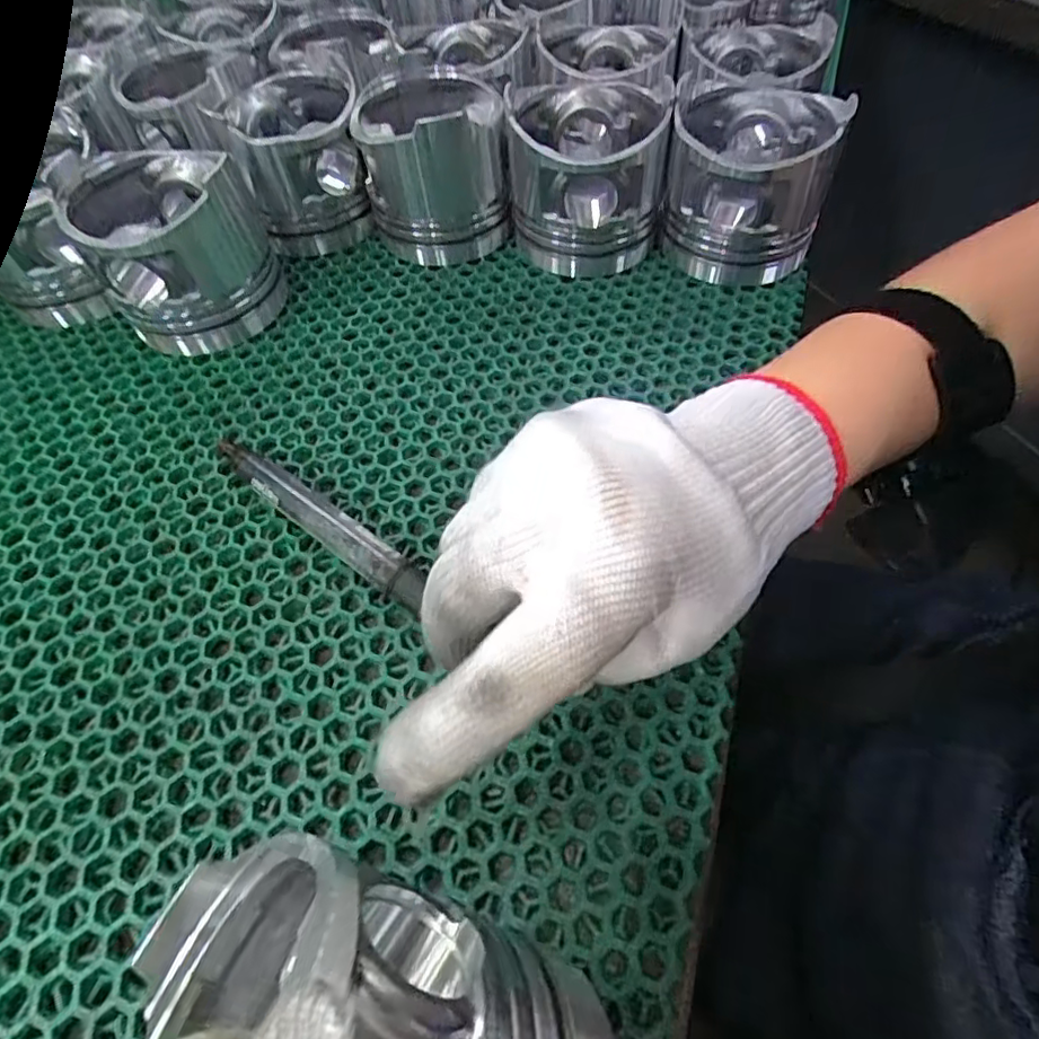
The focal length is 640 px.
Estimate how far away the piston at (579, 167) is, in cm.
38.8
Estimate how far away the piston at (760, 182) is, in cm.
37.8
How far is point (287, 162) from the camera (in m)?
0.374
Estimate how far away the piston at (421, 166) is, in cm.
40.0
